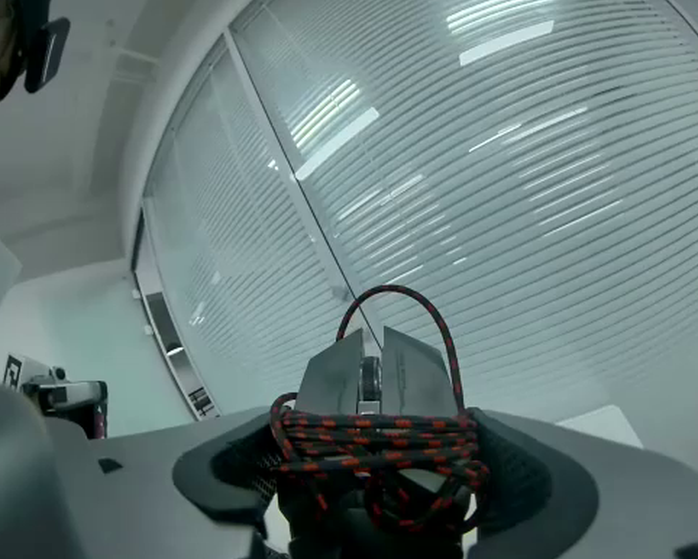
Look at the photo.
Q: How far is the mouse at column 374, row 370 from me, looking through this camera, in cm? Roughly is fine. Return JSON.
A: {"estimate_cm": 11}
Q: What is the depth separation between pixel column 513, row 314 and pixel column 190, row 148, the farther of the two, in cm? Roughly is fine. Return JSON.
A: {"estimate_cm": 48}
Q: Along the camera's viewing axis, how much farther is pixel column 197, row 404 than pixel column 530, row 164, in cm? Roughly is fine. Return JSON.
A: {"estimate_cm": 155}
